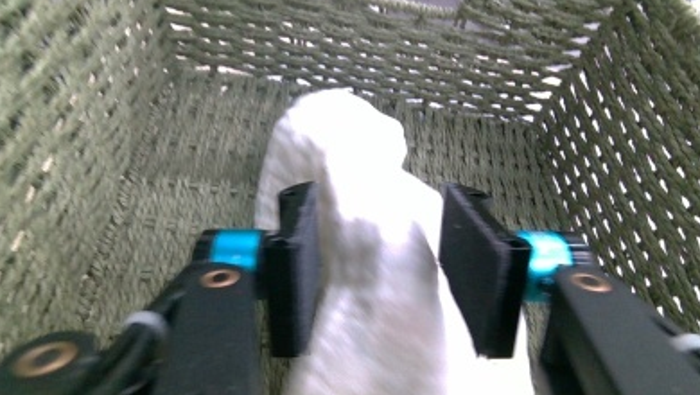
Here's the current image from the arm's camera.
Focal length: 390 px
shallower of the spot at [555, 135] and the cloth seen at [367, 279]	The cloth seen at [367, 279]
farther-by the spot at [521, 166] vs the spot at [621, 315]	21 cm
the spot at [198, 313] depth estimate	6 cm
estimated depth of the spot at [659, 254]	19 cm
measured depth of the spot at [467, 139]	27 cm
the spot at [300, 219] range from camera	9 cm
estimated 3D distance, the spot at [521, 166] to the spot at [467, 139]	4 cm
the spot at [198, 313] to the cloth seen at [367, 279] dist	6 cm
